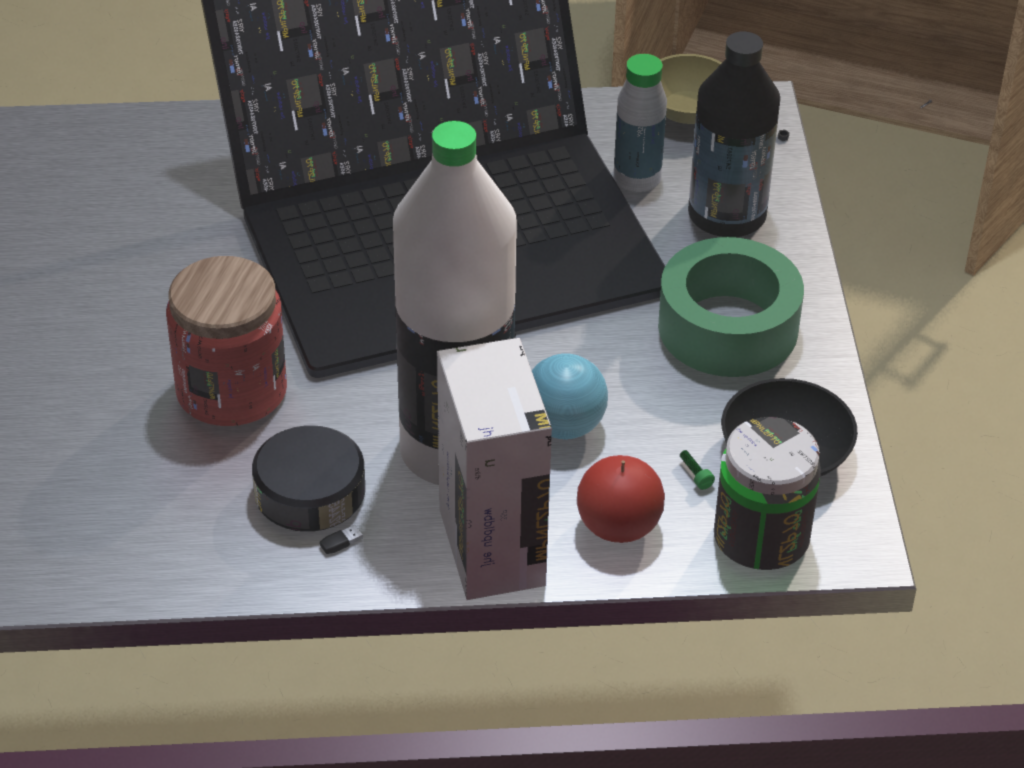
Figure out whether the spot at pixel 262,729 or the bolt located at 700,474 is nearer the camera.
I'd say the bolt located at 700,474.
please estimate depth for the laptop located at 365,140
The camera is 205 centimeters from the laptop located at 365,140.
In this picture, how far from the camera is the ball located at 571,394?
About 181 centimeters from the camera.
